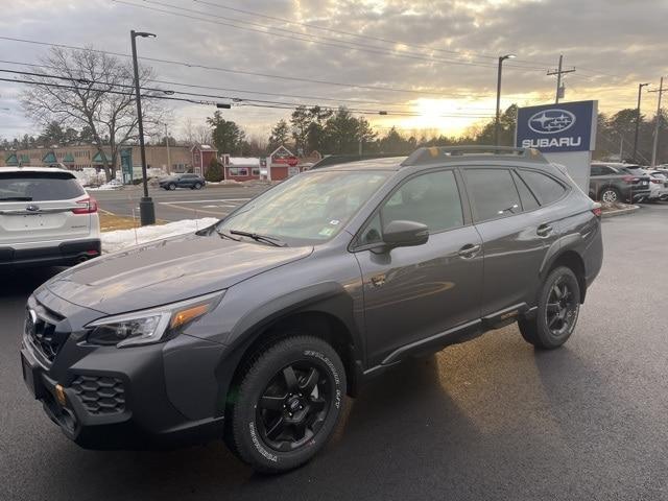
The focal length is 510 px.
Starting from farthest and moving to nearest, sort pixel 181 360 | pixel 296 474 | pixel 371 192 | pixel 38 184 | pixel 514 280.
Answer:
1. pixel 38 184
2. pixel 514 280
3. pixel 371 192
4. pixel 296 474
5. pixel 181 360

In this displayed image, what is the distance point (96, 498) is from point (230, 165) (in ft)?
227

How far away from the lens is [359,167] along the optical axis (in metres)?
3.83

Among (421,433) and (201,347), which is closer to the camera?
(201,347)

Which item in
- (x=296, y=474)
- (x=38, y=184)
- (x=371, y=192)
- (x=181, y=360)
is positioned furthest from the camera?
(x=38, y=184)

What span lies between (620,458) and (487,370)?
1370mm

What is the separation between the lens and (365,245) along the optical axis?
307 cm

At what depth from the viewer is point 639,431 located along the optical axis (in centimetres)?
321

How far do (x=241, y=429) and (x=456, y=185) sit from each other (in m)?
2.32

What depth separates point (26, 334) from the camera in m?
2.92

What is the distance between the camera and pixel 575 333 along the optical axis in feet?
16.9

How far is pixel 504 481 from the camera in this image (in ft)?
8.89

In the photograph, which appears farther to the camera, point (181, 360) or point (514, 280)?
point (514, 280)

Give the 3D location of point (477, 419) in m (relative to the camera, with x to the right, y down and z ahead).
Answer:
(0.97, 1.14, 3.40)

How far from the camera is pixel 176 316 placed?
2.37 metres

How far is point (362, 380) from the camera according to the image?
10.2 feet

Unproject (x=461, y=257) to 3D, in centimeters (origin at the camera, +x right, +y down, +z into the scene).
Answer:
(89, 5, 350)

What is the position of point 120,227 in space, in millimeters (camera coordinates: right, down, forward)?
(-6375, -701, 15086)

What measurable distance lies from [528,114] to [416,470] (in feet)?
54.3

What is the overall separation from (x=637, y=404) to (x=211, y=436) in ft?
9.73

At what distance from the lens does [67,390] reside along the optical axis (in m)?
2.35

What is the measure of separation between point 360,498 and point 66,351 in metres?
1.62

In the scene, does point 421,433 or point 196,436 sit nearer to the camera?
point 196,436
